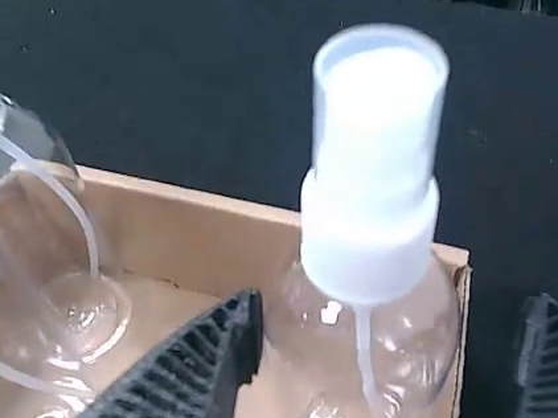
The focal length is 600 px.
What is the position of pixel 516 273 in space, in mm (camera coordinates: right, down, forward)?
(88, 24, 218)

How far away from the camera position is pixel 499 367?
19.7 cm

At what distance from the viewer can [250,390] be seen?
0.656 ft

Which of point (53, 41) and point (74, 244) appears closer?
point (74, 244)

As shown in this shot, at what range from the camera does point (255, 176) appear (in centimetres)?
25.7

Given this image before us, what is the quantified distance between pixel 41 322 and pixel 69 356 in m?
0.016

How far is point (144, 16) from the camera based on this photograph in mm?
332

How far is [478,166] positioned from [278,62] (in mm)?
113

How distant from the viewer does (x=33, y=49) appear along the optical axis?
321 millimetres

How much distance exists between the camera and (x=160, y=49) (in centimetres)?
31.3

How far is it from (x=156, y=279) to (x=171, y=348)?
0.130 metres

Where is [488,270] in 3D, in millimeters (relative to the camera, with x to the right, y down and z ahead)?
(78, 23, 220)

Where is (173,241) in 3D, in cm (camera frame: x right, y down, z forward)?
(-3.6, 1.1, 21.1)

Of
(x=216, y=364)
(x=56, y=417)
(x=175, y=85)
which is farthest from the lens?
(x=175, y=85)

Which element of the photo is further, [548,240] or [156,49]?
[156,49]

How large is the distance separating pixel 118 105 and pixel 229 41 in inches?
2.64

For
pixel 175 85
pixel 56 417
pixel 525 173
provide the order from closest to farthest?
1. pixel 56 417
2. pixel 525 173
3. pixel 175 85

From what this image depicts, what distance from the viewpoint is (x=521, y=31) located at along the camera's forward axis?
306 millimetres

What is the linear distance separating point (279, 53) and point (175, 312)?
5.87 inches

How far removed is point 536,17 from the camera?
311mm

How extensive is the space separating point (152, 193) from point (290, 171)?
7.8 centimetres

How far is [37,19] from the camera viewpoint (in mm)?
338

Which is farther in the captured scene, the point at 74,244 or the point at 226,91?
the point at 226,91
